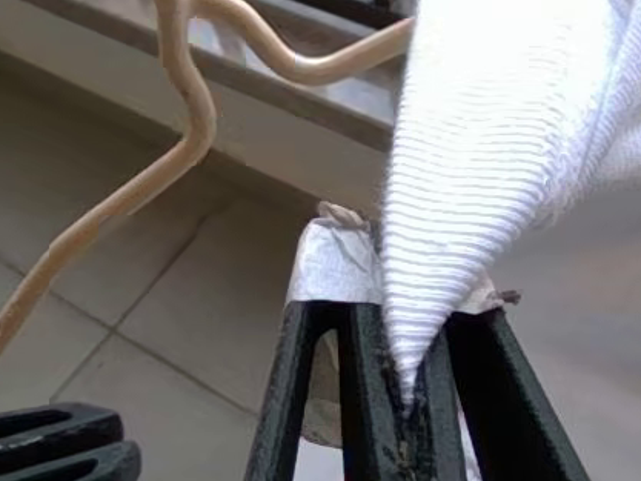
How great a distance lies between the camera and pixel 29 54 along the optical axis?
1467 mm

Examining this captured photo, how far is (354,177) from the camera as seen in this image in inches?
44.03

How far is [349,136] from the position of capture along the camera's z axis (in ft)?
3.451

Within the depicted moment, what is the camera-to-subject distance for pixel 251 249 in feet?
4.176

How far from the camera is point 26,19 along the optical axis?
138.4cm

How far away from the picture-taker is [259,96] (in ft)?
3.577

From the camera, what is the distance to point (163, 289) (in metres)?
1.263

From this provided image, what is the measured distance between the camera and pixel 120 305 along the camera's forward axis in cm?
126.2

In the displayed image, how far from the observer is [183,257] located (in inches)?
50.70
